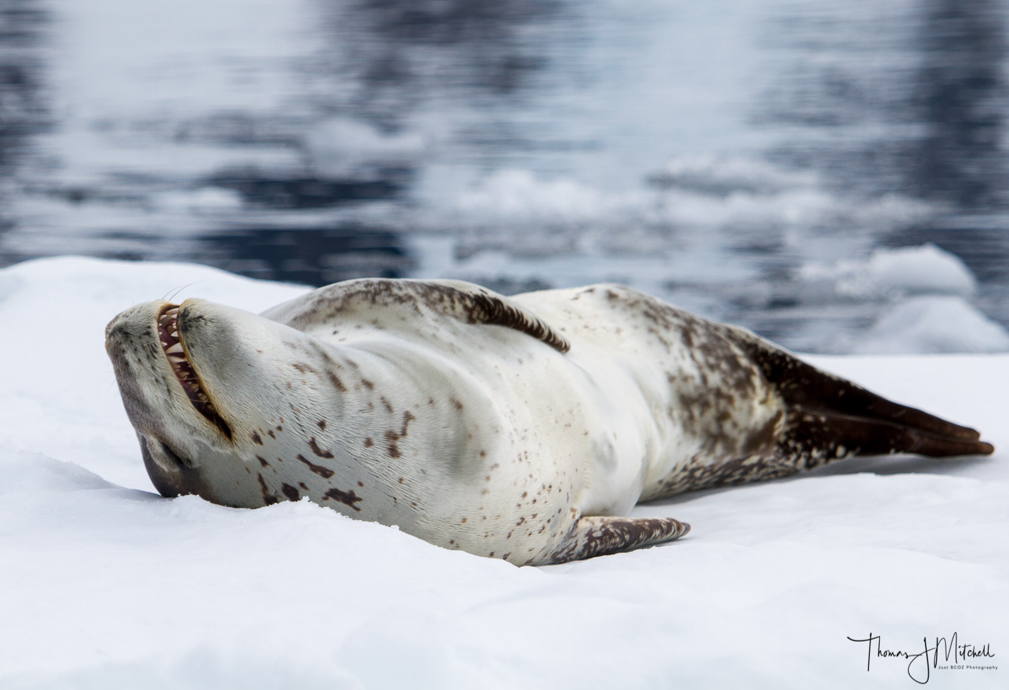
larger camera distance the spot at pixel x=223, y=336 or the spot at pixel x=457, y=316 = spot at pixel x=457, y=316
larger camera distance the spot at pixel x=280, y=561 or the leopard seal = leopard seal
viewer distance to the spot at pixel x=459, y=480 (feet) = 10.1
